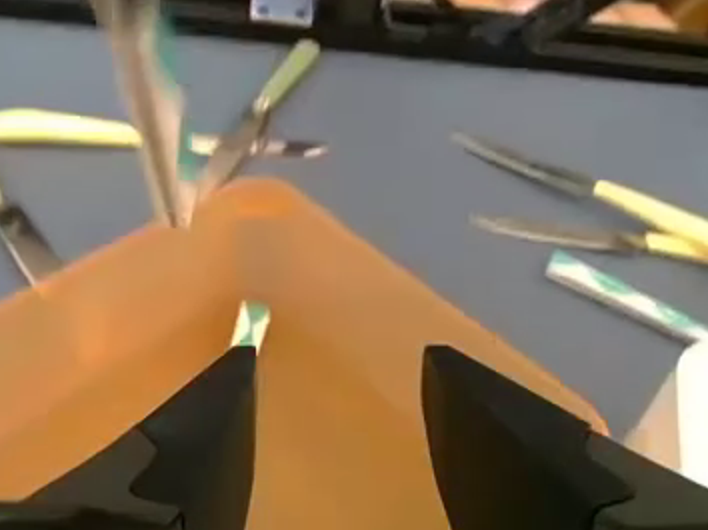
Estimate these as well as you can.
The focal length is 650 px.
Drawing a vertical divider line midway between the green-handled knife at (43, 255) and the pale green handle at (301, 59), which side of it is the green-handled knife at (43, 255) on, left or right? left
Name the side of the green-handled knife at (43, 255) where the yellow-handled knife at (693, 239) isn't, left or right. left
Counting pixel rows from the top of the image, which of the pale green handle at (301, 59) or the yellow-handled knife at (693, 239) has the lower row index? the pale green handle
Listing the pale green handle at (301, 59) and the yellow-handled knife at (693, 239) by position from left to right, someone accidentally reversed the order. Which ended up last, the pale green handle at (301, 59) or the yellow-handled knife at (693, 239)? the pale green handle
